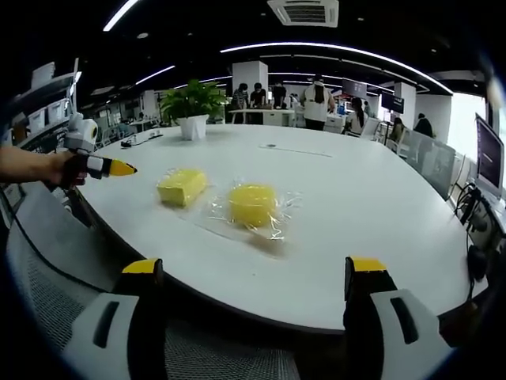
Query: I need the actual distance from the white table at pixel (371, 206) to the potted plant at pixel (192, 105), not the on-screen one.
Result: About 83.0 centimeters, straight-line.
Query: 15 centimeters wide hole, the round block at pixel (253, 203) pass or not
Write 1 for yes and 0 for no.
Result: 1
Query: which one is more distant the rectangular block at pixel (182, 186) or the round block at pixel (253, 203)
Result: The rectangular block sits farther back.
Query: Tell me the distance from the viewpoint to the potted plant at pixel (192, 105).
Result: 71.5 centimeters or so.
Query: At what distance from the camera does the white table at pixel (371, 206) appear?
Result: Looks like 29.3 centimeters.
